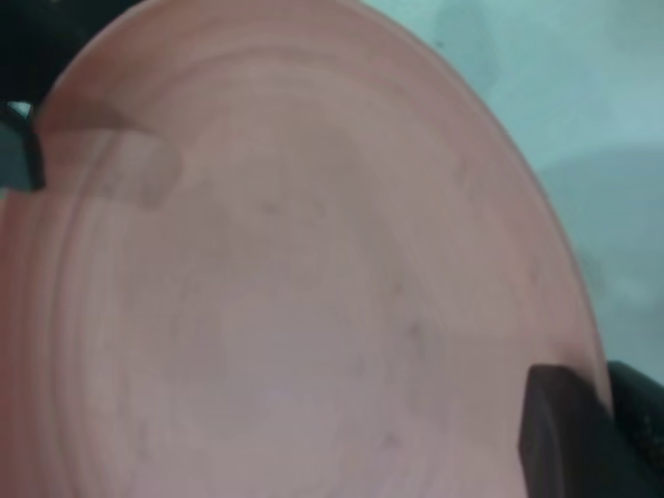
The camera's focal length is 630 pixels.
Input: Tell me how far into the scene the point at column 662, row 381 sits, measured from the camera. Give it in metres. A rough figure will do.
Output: 0.27
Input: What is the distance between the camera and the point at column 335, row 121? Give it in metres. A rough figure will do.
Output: 0.15
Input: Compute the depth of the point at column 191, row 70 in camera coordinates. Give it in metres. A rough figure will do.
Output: 0.16
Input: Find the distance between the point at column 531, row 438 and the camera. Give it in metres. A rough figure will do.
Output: 0.11
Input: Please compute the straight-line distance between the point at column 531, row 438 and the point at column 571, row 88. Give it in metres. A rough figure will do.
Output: 0.26
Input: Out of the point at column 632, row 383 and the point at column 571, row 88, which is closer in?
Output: point at column 632, row 383
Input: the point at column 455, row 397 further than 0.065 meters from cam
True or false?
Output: true
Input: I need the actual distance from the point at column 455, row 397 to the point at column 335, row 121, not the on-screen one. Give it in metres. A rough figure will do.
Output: 0.07
